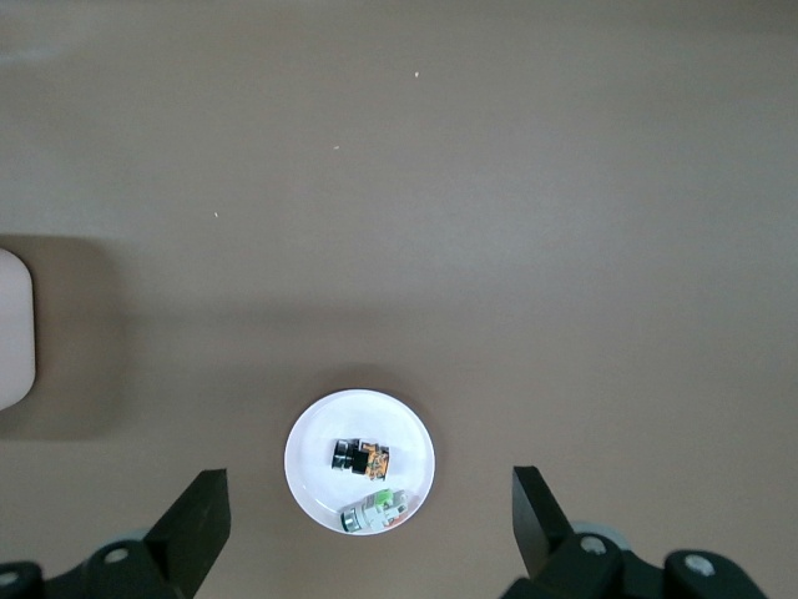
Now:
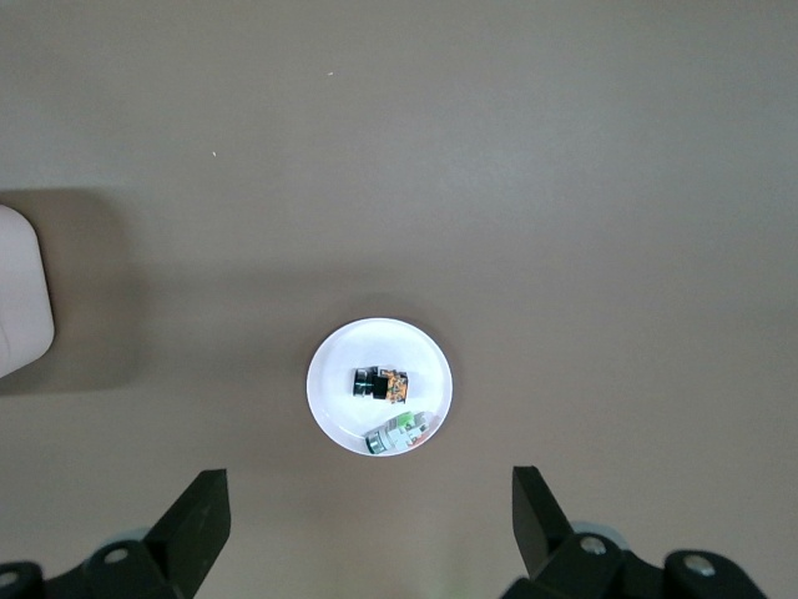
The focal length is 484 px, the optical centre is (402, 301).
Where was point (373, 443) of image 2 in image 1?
[348, 520]
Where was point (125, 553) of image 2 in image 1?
on the gripper
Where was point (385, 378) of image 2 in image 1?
[366, 453]
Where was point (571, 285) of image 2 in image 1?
[562, 370]
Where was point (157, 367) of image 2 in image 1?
[134, 422]
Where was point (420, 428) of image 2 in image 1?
[398, 509]
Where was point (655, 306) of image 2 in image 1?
[646, 397]
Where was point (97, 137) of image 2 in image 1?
[105, 191]
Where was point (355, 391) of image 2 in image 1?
[334, 463]
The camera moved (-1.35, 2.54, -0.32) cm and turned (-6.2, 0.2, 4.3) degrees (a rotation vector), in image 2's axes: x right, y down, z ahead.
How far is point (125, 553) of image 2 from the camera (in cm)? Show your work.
Match in image 1: it moves with the camera, so can't triangulate
Estimated depth: about 10.4 cm
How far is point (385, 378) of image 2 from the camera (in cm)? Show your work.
Match in image 1: (366, 453)
Lens distortion: small
Corrected for the turn = (366, 453) rotated by (6.2, -0.2, -4.3) degrees = (375, 399)
Parallax in y = 399 - 378 = 21 px
Pixels from centre = 399 - 301 = 98 px
Depth = (focal length * move down - pixels from centre * move ahead) / parallax = (484 * 2.54 - 98 * (-0.32)) / 21 = (1229.36 - (-31.36)) / 21 = 1260.72 / 21 = 60.0 cm
